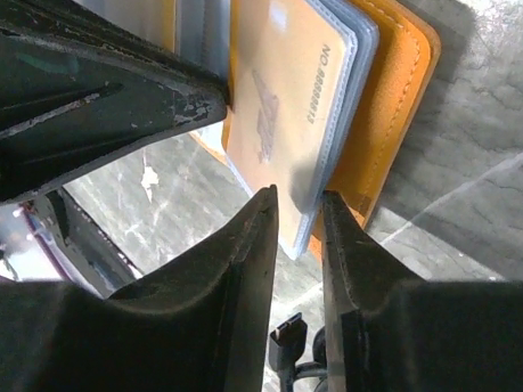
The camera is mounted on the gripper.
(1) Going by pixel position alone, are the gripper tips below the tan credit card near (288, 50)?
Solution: Yes.
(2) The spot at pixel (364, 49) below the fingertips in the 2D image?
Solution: No.
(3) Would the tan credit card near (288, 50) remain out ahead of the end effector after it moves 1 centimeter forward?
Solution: Yes.
